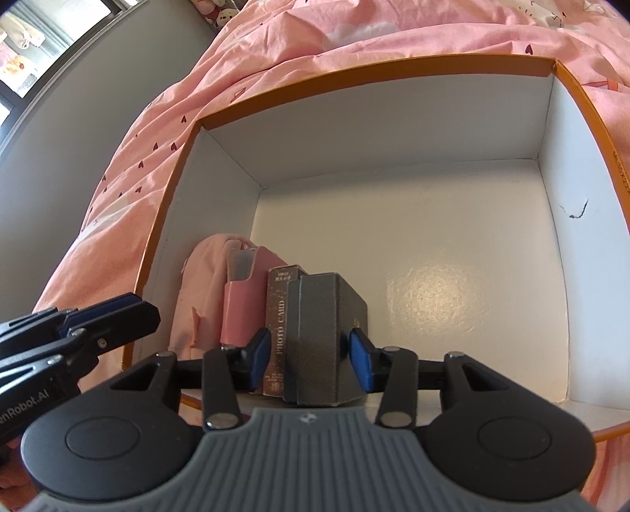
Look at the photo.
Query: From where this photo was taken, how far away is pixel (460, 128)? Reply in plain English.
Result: Pixel (460, 128) sits about 19.2 cm away.
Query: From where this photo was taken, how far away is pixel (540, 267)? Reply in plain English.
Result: Pixel (540, 267) sits about 16.2 cm away.
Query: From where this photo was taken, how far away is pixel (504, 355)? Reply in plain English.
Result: Pixel (504, 355) sits about 15.6 cm away.
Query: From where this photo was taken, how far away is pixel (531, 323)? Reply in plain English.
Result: Pixel (531, 323) sits about 15.3 cm away.
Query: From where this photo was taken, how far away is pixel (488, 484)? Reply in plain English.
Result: Pixel (488, 484) sits about 3.5 cm away.
